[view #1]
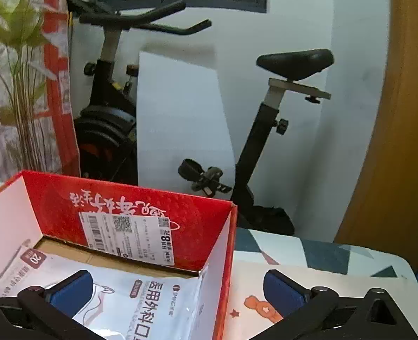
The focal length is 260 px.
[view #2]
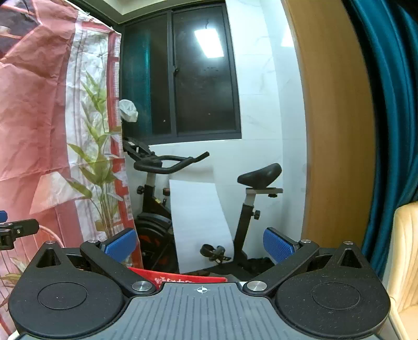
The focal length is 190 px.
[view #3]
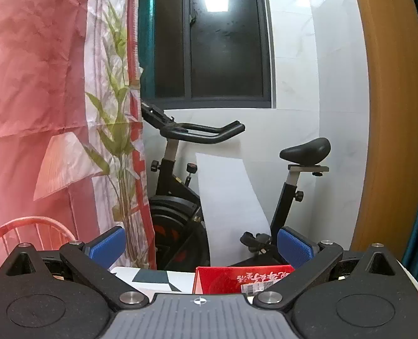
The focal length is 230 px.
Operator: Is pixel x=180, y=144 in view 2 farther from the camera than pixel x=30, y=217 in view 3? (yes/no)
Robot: yes
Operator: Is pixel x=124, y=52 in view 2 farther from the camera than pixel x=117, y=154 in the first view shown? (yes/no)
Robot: yes
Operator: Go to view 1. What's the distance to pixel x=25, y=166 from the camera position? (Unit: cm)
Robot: 62.7 cm
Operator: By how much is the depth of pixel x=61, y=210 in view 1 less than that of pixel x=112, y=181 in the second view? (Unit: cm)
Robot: 59.4 cm
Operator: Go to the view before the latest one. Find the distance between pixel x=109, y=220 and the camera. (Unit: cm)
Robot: 89.0 cm
